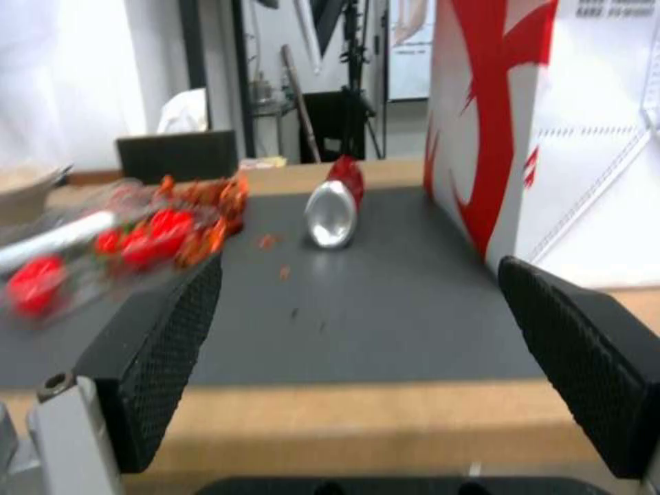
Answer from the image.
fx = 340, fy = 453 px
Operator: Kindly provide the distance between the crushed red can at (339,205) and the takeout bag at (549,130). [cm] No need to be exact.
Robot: Approximately 19 centimetres.
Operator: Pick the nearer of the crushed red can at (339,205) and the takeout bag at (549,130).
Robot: The takeout bag is closer to the camera.
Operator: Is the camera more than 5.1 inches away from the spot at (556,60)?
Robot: yes
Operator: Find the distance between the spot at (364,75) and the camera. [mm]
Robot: The depth is 2576 millimetres.
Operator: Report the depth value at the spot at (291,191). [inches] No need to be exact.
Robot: Somewhere near 24 inches.
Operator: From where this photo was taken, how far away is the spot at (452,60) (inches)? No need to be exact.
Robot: 14 inches.
